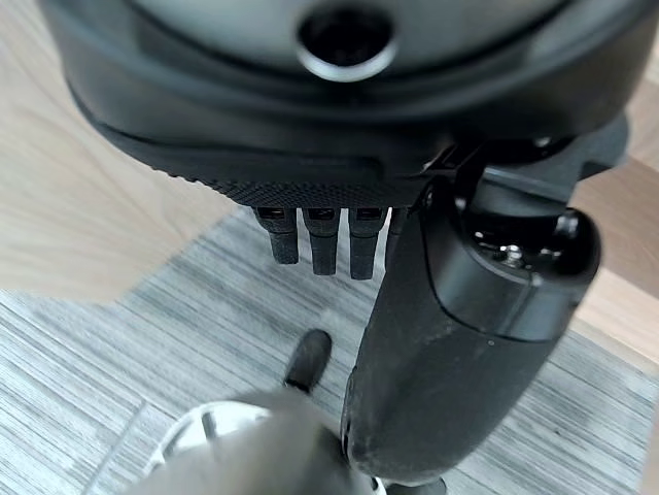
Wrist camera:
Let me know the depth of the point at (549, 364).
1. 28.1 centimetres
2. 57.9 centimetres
2
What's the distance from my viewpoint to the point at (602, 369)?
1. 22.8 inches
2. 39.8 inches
1
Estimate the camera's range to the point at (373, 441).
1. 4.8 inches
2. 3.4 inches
2
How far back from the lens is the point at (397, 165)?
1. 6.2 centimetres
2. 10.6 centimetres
1
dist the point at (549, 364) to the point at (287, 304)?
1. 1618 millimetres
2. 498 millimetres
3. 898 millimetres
2
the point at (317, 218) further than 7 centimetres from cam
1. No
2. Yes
2
